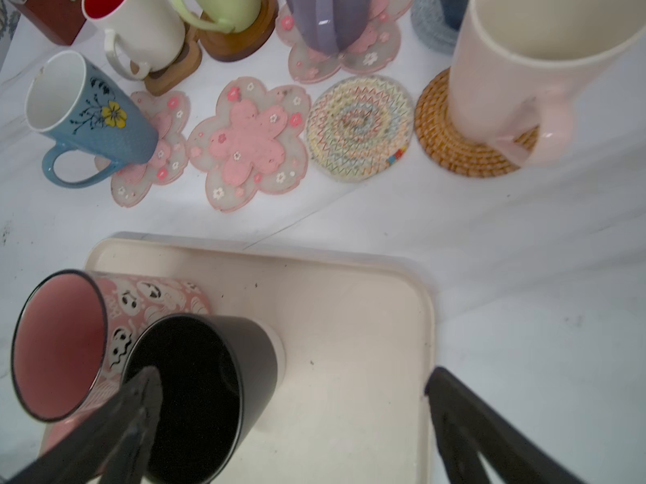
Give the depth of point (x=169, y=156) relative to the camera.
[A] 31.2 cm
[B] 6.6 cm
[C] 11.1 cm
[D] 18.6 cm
[A]
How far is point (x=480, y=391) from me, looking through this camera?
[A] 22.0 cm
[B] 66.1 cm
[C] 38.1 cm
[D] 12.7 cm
[A]
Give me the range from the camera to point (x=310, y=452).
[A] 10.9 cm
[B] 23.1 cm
[B]
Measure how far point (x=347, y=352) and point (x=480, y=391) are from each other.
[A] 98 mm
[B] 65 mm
[A]
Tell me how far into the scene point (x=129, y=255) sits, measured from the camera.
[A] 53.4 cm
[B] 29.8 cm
[B]
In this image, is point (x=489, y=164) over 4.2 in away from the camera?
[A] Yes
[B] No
[A]
